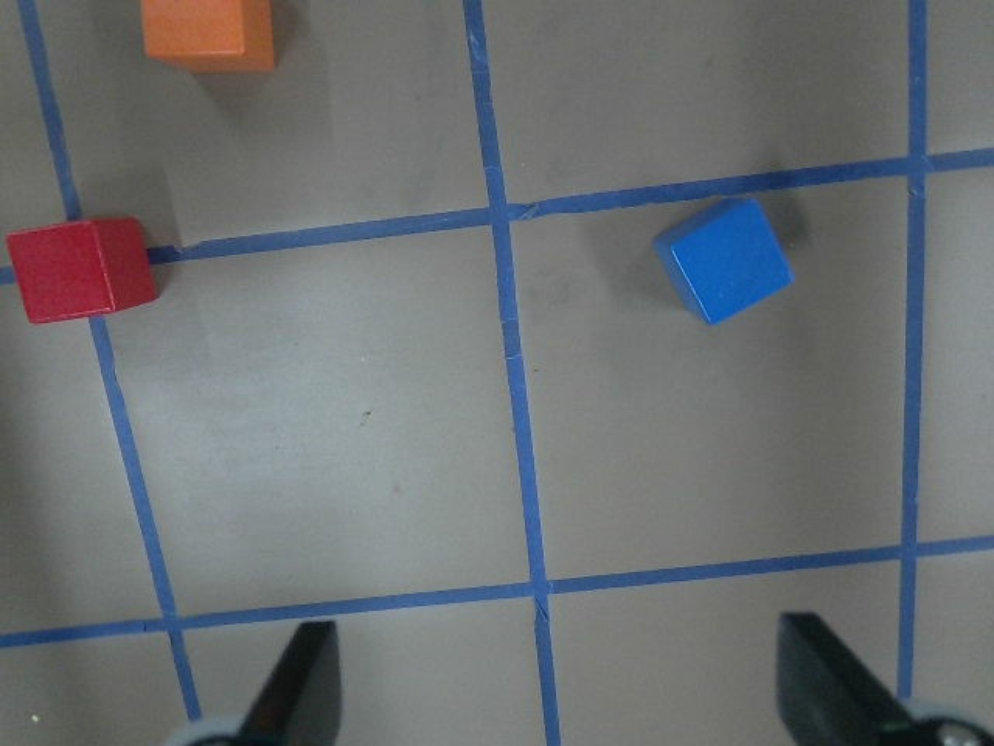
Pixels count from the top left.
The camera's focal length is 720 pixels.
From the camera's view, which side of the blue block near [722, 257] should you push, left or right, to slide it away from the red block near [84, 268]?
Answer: Left.
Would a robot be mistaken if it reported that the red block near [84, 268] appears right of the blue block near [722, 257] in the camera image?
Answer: Yes.
